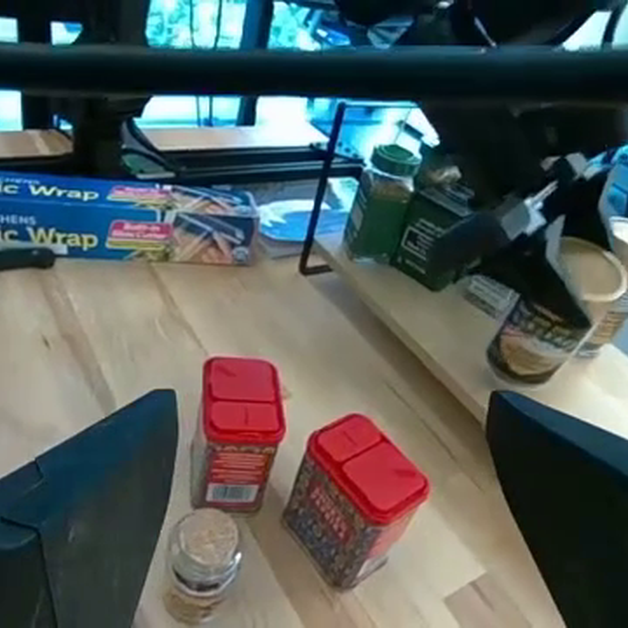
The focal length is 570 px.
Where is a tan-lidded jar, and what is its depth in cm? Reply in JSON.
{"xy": [204, 543], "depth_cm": 28.4}
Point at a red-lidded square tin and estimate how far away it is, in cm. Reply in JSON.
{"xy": [360, 494], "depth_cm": 30.1}
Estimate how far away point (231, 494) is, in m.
0.35
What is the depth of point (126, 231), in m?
0.54
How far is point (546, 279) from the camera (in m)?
0.35
